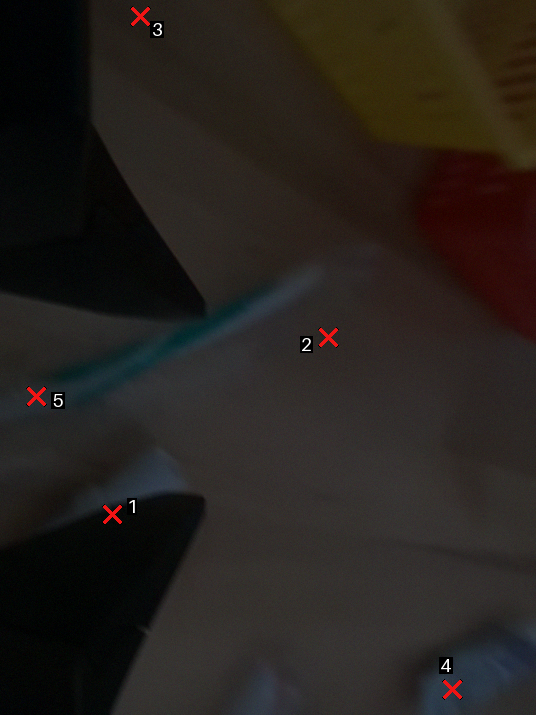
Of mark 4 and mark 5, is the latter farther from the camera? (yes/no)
No

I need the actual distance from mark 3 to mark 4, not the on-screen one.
Around 30.6 cm.

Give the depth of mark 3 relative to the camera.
Roughly 12.4 cm from the viewpoint.

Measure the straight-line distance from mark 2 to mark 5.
~9.8 cm

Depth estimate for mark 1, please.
About 9.4 cm from the camera.

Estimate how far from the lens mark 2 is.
Its depth is about 17.5 cm.

